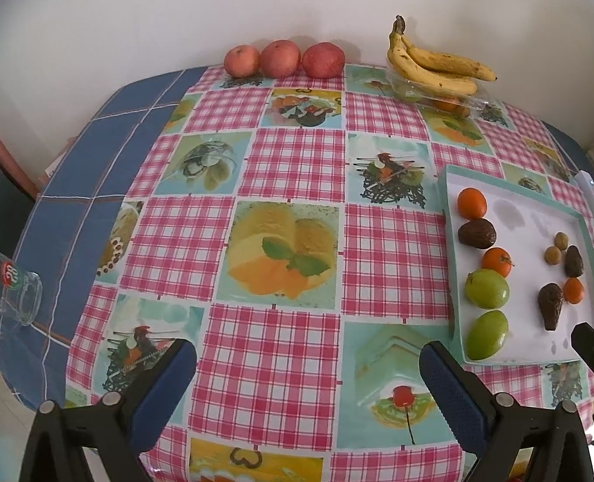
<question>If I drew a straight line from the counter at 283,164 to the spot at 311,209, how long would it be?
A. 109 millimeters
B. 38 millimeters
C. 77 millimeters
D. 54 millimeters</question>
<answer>C</answer>
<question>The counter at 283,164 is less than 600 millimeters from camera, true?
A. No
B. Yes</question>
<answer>B</answer>
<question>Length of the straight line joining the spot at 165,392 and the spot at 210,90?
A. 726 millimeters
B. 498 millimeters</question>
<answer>B</answer>
